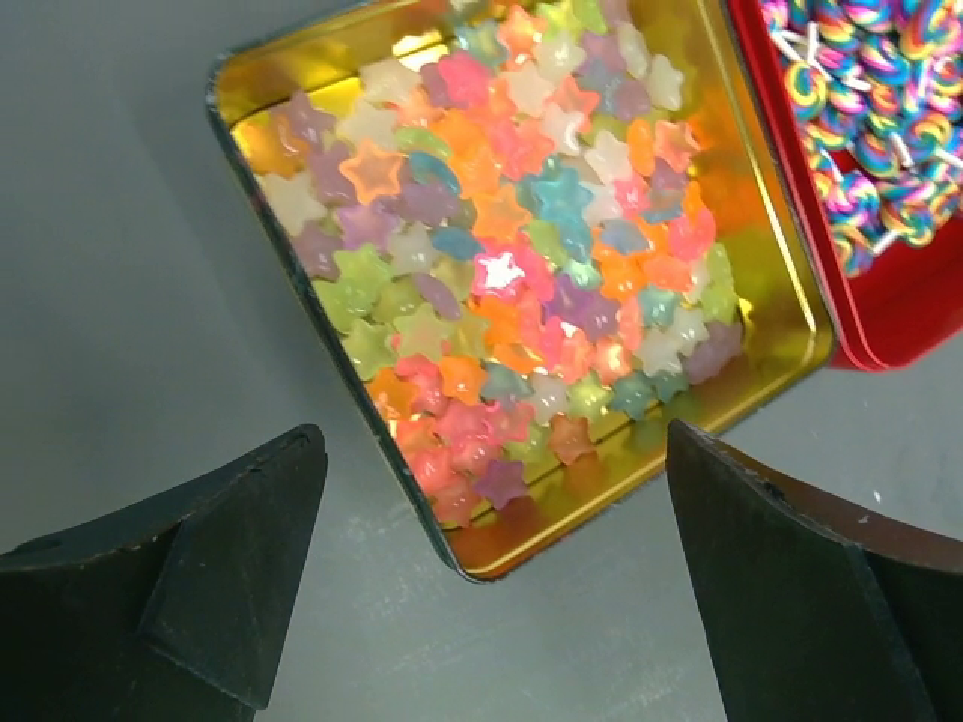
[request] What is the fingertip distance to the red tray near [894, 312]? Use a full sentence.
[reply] The straight-line distance between the gripper tips and the red tray is 229 mm.
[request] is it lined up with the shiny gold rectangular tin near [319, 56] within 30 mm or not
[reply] no
